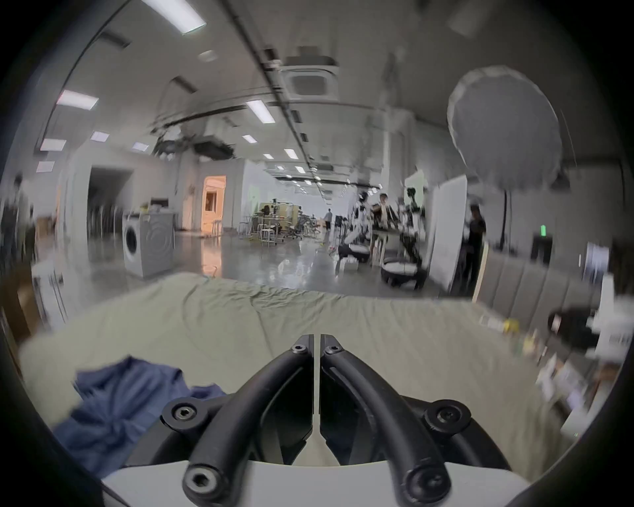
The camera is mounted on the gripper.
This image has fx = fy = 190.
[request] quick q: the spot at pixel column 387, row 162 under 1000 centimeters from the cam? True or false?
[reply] true
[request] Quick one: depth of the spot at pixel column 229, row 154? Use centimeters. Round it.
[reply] 611 centimeters
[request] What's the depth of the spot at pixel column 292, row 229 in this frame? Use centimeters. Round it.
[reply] 659 centimeters
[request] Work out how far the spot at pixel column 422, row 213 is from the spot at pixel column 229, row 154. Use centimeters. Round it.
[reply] 693 centimeters
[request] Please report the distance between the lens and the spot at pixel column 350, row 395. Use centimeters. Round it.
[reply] 6 centimeters
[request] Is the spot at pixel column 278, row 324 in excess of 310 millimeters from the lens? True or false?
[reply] true
